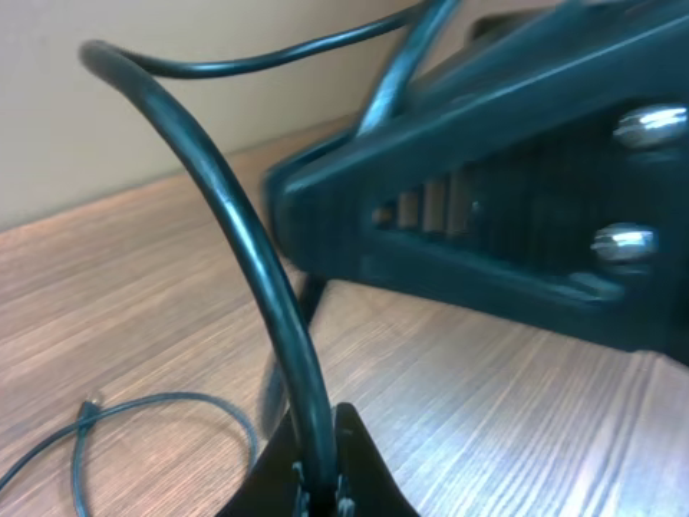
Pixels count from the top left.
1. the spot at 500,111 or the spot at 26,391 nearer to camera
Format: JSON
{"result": "spot at 500,111"}
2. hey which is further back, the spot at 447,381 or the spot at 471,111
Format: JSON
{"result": "spot at 447,381"}
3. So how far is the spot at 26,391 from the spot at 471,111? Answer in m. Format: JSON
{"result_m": 0.460}
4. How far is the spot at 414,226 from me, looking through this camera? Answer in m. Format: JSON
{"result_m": 0.079}
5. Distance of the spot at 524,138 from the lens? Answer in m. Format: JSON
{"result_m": 0.074}
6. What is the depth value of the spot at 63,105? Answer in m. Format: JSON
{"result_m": 0.469}
